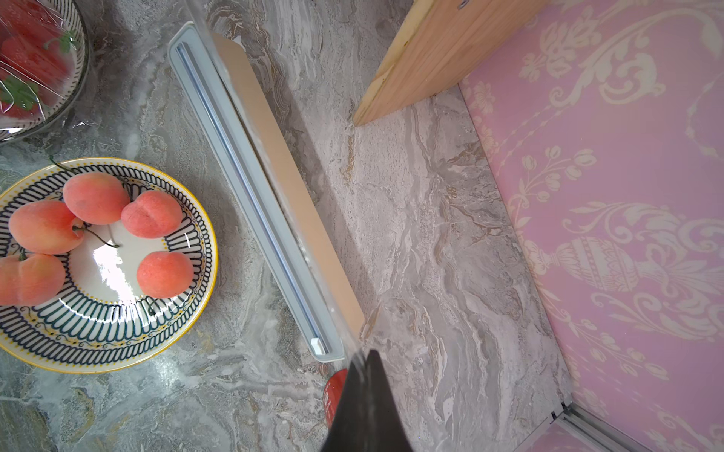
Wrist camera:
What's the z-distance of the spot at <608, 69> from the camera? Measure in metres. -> About 0.275 m
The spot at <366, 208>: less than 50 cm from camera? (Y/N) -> Y
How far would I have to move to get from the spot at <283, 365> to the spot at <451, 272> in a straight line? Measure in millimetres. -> About 286 mm
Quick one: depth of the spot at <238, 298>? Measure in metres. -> About 0.328 m
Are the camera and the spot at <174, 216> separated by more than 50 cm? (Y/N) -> N
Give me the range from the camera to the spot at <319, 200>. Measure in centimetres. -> About 36.3 cm
